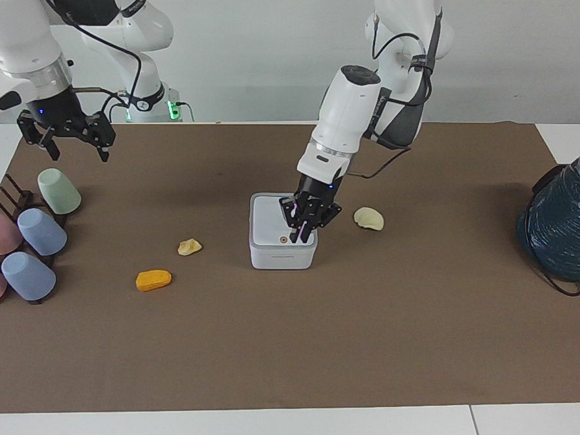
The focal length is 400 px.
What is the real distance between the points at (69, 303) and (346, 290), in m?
0.63
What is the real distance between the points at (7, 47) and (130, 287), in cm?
56.4
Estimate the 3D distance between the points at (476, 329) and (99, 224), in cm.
92.9
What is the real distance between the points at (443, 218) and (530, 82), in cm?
135.9
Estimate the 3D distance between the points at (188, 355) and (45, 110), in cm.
54.3
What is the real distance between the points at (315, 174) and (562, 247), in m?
0.64
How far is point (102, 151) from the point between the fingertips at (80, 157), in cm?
5.7
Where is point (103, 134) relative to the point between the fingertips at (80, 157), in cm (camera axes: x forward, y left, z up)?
-6.5, -6.9, 3.3
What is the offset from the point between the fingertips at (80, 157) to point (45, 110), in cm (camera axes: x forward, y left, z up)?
-13.6, -1.1, 5.8
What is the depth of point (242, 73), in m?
1.85
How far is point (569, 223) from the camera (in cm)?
85.6
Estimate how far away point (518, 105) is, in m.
2.07
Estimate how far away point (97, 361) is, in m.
0.82
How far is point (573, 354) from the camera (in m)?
0.86
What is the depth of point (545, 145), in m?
1.22
